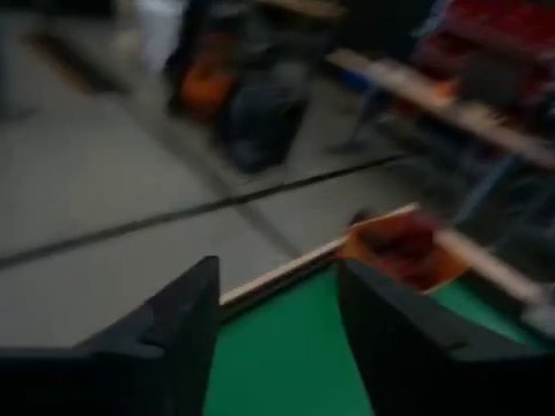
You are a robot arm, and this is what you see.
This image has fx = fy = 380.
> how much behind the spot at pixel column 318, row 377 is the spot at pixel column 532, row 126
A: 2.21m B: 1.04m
A
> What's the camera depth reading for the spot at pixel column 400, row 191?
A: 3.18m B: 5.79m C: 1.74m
A
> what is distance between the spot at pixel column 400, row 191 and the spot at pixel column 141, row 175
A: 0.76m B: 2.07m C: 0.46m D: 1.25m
B
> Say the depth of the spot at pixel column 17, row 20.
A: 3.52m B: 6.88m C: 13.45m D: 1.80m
A
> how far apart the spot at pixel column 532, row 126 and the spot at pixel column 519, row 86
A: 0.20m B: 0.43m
B
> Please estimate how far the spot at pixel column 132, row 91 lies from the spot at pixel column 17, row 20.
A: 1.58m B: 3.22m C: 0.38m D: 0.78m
A
